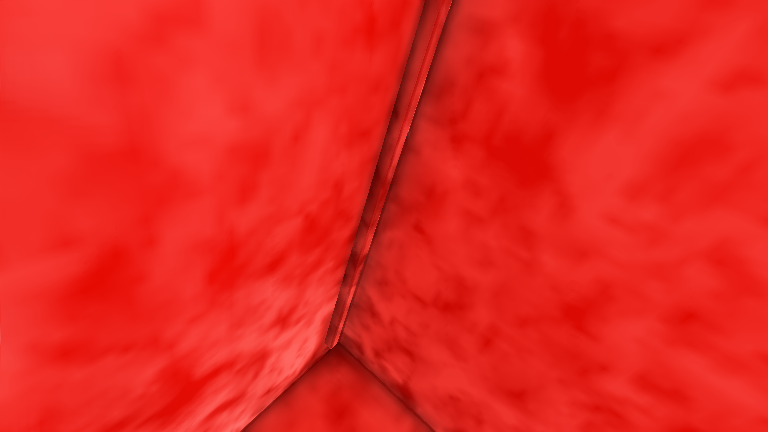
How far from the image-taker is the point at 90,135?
3.13 inches

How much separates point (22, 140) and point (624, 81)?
0.697 ft

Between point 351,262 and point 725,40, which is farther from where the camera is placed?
point 351,262

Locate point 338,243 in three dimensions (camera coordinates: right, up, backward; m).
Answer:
(-0.033, -0.020, -0.226)

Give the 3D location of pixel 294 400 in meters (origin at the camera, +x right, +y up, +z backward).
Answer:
(-0.087, -0.178, -0.303)

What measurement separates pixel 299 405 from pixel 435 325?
15.7cm

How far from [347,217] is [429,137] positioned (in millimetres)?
78

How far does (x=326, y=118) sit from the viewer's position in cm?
14.6

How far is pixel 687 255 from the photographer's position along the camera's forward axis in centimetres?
15.4

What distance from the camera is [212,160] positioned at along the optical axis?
111 millimetres

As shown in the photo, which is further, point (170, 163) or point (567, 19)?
point (567, 19)

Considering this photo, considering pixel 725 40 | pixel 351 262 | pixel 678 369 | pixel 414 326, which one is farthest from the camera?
pixel 414 326

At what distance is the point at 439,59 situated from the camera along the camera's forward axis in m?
0.191

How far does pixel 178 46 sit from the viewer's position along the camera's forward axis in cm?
8.4

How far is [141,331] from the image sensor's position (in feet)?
0.415

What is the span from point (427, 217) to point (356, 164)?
75 mm

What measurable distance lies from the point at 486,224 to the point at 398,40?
0.405 feet

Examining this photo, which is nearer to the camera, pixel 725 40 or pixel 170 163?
pixel 170 163

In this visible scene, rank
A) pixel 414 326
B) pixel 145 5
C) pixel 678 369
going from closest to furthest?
1. pixel 145 5
2. pixel 678 369
3. pixel 414 326

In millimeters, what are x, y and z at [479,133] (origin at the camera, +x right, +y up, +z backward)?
(59, 51, -192)

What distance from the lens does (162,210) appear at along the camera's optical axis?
10.6 cm

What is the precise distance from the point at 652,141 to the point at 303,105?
6.34 inches

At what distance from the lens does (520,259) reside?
0.204 meters
